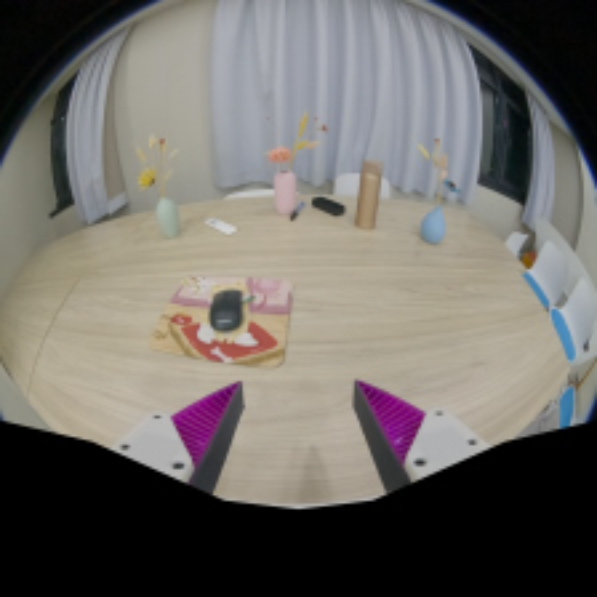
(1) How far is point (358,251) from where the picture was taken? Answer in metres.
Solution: 0.588
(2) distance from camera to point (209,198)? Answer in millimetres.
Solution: 1252
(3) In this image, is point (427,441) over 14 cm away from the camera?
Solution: Nope
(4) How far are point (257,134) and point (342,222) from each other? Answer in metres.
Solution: 0.763
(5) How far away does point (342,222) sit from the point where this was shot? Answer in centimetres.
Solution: 70.9
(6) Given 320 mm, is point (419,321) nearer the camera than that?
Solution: Nope
